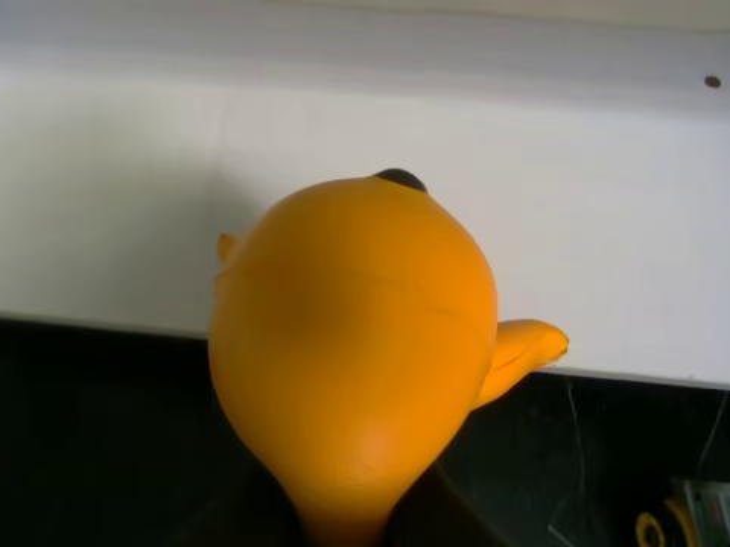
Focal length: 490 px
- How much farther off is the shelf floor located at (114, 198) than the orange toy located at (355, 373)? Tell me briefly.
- The shelf floor located at (114, 198) is 15.7 cm farther back.
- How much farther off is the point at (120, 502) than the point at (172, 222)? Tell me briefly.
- The point at (120, 502) is 3.5 cm farther back.
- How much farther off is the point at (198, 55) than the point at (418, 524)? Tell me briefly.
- The point at (198, 55) is 19.8 cm farther back.
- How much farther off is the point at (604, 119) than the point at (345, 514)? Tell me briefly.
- The point at (604, 119) is 19.3 cm farther back.
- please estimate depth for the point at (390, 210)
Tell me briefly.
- 8.2 cm or so.
